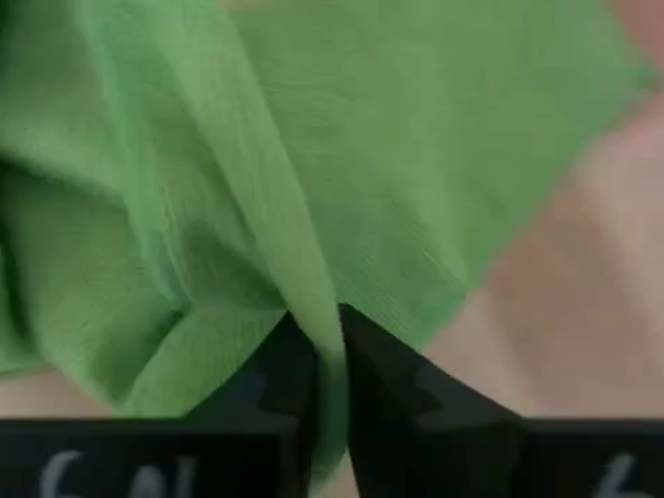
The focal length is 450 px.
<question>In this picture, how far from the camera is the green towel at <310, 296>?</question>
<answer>9.4 cm</answer>
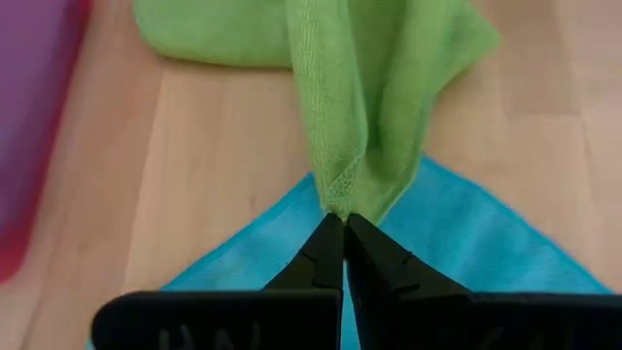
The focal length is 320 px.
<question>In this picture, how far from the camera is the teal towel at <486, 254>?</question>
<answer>17.2 cm</answer>
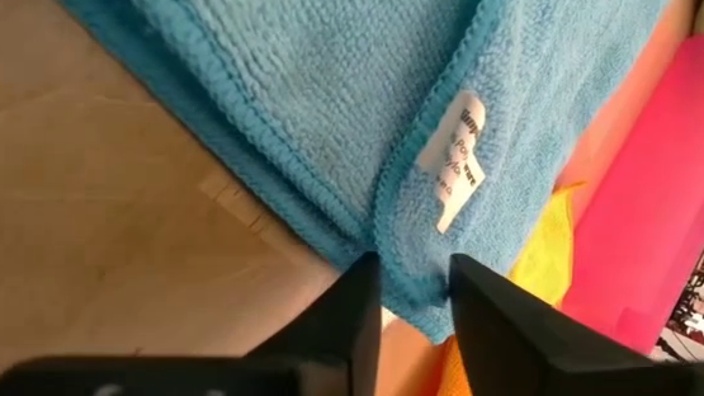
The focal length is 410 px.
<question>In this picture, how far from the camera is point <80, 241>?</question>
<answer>6.3 cm</answer>
